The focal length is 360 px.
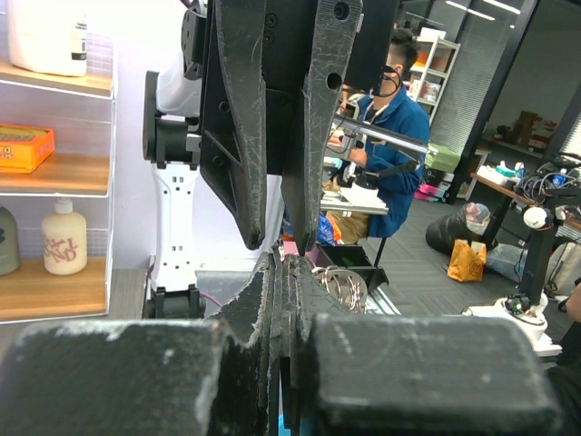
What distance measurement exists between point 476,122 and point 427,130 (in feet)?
11.531

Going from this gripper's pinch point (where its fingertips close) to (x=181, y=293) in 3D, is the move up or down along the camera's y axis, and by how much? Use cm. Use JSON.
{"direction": "down", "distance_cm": 9.7}

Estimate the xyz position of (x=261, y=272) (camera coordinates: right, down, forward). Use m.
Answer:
(-0.010, 0.017, 0.118)

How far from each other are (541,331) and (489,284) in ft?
8.274

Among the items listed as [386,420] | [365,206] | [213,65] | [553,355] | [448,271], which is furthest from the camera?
[448,271]

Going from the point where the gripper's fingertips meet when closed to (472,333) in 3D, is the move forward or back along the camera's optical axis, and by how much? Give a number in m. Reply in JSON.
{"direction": "back", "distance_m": 0.115}

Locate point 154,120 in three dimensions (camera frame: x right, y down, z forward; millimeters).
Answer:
(-191, -139, 495)

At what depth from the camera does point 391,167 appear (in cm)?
145.1

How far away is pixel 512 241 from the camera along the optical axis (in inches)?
141.39

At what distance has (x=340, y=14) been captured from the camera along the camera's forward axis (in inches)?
6.52

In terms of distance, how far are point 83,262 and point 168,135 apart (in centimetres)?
41.0

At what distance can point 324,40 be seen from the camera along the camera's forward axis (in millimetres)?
164

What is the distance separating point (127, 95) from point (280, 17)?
639 millimetres

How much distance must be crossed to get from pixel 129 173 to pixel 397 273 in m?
2.437

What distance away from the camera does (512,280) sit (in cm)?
320.2

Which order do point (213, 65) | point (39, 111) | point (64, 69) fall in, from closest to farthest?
point (213, 65) < point (64, 69) < point (39, 111)

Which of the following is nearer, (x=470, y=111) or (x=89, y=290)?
(x=89, y=290)

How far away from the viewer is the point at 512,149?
5.247m

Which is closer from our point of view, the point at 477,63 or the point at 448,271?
the point at 448,271

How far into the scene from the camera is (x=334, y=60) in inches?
6.56

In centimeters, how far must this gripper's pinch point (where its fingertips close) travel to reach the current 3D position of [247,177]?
4.0

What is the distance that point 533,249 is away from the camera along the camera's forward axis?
73.9 centimetres

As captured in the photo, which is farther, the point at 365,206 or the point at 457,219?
the point at 457,219

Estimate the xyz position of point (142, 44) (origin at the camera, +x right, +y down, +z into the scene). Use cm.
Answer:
(-28.4, -33.3, 67.1)

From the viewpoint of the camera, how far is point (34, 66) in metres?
0.520

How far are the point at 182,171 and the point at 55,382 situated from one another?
20.72 inches

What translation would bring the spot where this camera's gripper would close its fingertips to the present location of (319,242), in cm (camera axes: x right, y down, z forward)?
(7.8, 4.1, 81.4)
